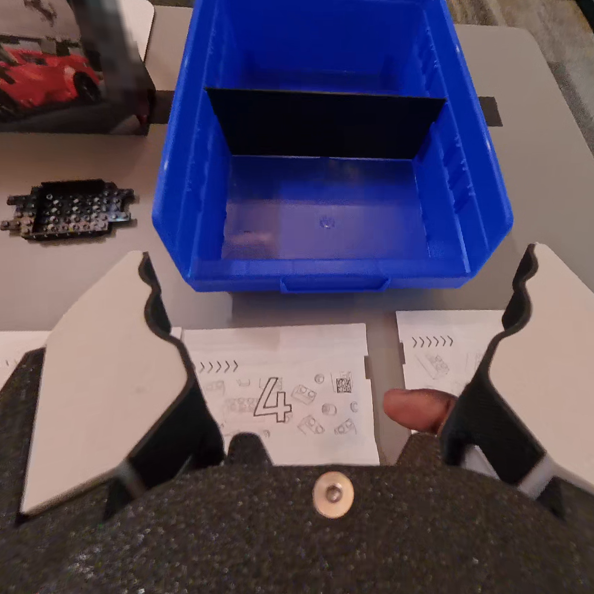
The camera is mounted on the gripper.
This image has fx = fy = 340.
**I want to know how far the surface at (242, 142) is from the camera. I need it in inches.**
12.4 inches.

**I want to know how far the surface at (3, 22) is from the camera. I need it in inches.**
9.3 inches.

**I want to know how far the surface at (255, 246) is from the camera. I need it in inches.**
11.9 inches.

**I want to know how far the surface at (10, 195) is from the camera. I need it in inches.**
12.3 inches.

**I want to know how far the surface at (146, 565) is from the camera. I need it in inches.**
2.0 inches.

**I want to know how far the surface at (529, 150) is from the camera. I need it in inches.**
13.2 inches.

